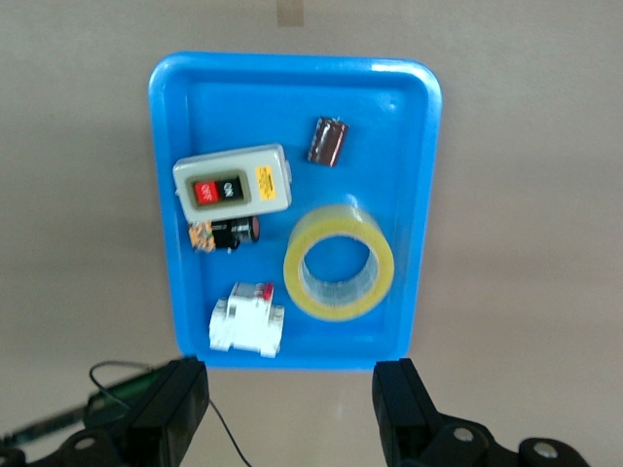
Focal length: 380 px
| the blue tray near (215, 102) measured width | 26 centimetres. |
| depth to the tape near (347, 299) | 40 centimetres. |
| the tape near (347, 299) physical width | 11 centimetres. |
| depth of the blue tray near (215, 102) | 36 centimetres. |
